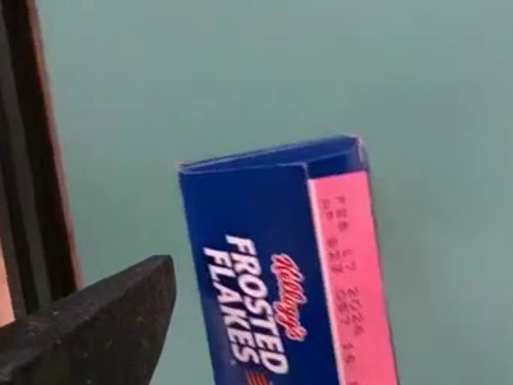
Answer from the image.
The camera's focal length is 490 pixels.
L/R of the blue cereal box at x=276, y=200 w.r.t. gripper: left
